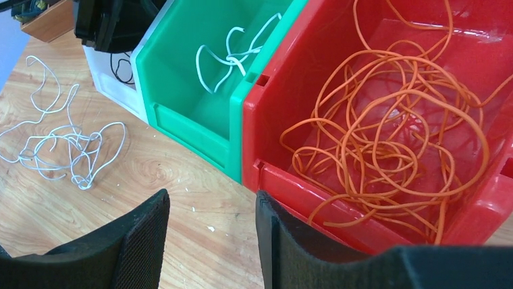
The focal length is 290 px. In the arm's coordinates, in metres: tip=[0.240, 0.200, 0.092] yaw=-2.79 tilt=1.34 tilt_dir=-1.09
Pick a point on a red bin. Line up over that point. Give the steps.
Red bin: pixel (321, 40)
Where the gripper would land: (270, 228)
Error right in the image ≈ 0.064 m
Error up in the image ≈ 0.095 m
Image right, in the arm's axes = (cos(yaw), sin(yaw)) = (cos(-2.79), sin(-2.79)) = (-0.939, -0.344)
Image up, in the arm's axes = (-sin(yaw), cos(yaw)) = (0.344, -0.939)
Move = error right × image right + error up × image up = 0.064 × (-0.939, -0.344) + 0.095 × (0.344, -0.939) = (-0.027, -0.111) m
Target = tip + move = (0.240, 0.200) + (-0.027, -0.111) = (0.213, 0.089) m
Distance to move = √((-0.027)² + (-0.111)²) = 0.114 m
Already lined up (within 0.02 m)? 0.114 ≥ 0.02, so no
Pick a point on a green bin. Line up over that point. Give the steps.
Green bin: pixel (204, 18)
Where the gripper would land: (270, 228)
Error right in the image ≈ -0.029 m
Error up in the image ≈ 0.177 m
Image right, in the arm's axes = (cos(yaw), sin(yaw)) = (cos(-2.79), sin(-2.79)) = (-0.939, -0.344)
Image up, in the arm's axes = (-sin(yaw), cos(yaw)) = (0.344, -0.939)
Move = error right × image right + error up × image up = -0.029 × (-0.939, -0.344) + 0.177 × (0.344, -0.939) = (0.088, -0.156) m
Target = tip + move = (0.240, 0.200) + (0.088, -0.156) = (0.328, 0.044) m
Distance to move = √(0.088² + (-0.156)²) = 0.179 m
Already lined up (within 0.02 m)? 0.179 ≥ 0.02, so no
